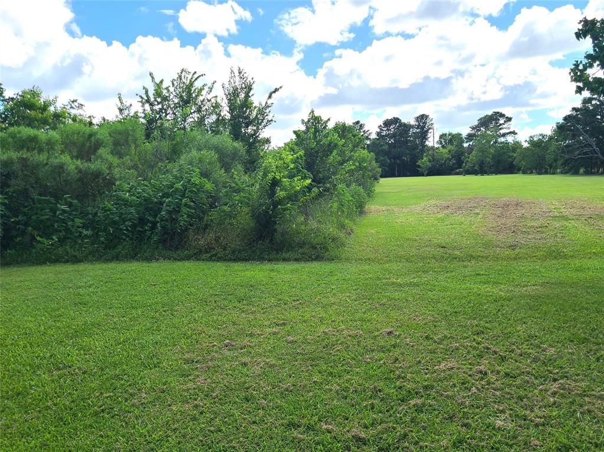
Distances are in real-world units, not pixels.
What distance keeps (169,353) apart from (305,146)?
9588 millimetres

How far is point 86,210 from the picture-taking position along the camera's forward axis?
25.3 ft

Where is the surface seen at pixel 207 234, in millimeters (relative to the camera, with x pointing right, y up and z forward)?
(-1999, -187, 7562)

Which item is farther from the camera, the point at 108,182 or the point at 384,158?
the point at 384,158

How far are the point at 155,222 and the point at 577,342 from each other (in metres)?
7.26

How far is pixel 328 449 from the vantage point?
2.29 meters

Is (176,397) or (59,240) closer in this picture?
(176,397)

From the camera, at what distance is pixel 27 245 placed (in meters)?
7.19

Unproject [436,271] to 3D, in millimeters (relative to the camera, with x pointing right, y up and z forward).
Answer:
(2198, -741, 5840)

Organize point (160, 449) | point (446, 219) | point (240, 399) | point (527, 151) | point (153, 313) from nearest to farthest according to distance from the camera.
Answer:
point (160, 449) → point (240, 399) → point (153, 313) → point (446, 219) → point (527, 151)

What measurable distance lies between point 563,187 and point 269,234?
20.7 meters

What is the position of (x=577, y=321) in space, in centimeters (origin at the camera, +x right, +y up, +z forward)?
(289, -100, 375)

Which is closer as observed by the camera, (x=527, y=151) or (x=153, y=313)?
(x=153, y=313)

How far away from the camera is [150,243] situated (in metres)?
7.45

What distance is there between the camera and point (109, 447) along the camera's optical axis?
2.33 meters

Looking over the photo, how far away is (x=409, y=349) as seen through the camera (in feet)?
10.9

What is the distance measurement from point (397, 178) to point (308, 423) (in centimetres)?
4948

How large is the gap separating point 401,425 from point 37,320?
4.23 m

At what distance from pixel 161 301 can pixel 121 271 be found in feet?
6.46

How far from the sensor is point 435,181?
115ft

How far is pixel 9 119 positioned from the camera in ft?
72.9

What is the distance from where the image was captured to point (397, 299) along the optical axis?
4.56 metres

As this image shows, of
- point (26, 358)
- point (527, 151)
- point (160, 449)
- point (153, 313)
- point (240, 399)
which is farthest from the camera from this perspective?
point (527, 151)
